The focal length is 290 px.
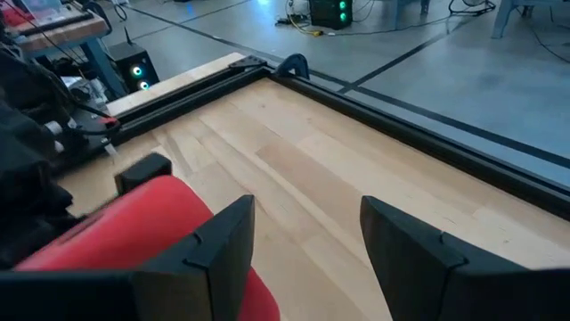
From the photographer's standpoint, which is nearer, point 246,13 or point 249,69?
point 249,69

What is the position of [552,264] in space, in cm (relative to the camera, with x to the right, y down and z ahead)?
(21.0, 8.3, 22.5)

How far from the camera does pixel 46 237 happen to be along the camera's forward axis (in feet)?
0.460

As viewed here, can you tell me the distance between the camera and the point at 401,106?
1.846 meters

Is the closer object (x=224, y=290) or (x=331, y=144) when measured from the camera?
(x=224, y=290)

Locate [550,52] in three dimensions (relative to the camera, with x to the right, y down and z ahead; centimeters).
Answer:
(192.7, -76.3, 207.4)

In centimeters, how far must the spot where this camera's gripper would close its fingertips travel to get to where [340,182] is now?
21.6

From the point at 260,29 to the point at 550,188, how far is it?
3433 mm

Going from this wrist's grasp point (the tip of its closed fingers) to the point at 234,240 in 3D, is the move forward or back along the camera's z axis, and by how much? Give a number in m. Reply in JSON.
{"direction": "back", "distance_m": 0.034}

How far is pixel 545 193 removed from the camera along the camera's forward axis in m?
0.262

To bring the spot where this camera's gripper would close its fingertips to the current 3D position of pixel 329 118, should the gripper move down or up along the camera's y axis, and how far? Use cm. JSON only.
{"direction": "up", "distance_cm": 7.5}

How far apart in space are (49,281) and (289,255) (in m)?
0.242

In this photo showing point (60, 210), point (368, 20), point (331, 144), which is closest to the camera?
point (60, 210)

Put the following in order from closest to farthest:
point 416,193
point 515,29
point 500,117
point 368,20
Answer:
point 416,193 < point 500,117 < point 515,29 < point 368,20

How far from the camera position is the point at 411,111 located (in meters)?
1.791

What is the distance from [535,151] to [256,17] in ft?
10.823

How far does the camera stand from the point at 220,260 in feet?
0.212

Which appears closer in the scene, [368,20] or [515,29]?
[515,29]

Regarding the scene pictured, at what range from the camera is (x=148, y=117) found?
0.464m

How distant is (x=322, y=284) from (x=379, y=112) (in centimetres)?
25.1

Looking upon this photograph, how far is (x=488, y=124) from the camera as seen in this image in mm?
1608

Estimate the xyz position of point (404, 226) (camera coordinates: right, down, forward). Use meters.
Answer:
(0.033, 0.019, 0.080)

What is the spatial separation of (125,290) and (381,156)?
1.094 ft

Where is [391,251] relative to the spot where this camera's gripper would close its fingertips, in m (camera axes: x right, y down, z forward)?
(0.021, 0.009, -0.026)

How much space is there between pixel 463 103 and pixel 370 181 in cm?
182.2

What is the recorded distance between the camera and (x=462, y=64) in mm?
2126

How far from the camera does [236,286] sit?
8.0 cm
